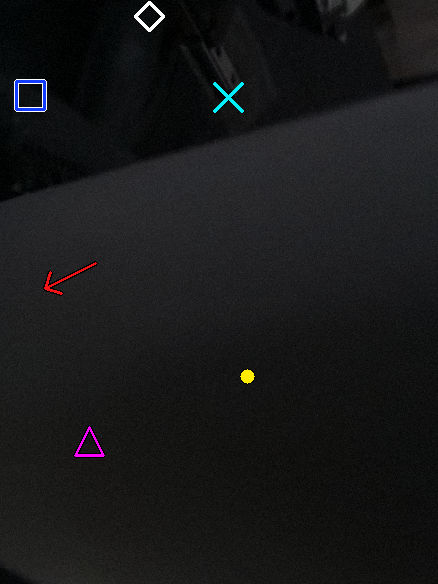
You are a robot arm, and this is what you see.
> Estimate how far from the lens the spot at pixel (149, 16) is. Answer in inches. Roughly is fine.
Roughly 8 inches
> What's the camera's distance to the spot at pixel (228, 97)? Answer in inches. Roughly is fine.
Roughly 10 inches
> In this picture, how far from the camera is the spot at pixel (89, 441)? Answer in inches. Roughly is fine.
Roughly 2 inches
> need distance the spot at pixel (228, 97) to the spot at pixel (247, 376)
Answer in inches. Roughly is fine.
Roughly 9 inches
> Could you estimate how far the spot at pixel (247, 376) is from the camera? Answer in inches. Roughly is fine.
Roughly 2 inches
